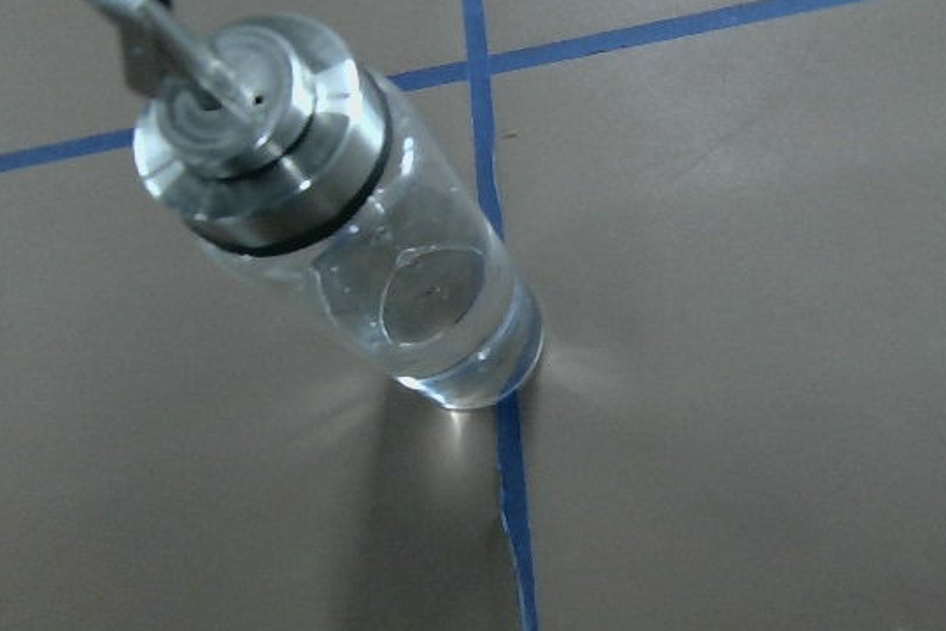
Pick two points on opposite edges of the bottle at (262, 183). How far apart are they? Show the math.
True span ≈ 5.4 cm
Edges: (201, 245), (374, 72)
Span in the image = √((374 − 201)² + (245 − 72)²) = 245 px
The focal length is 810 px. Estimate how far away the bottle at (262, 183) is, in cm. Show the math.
Distance from the camera = focal length × true span ÷ span in the image = 810 × 5.4 ÷ 245 = 17.9 cm
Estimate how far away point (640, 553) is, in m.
0.285
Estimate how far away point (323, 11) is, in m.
0.393
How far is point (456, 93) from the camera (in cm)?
36.4
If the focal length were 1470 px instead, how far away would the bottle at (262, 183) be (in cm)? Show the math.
Distance from the camera = focal length × true span ÷ span in the image = 1470 × 5.4 ÷ 245 = 32.4 cm
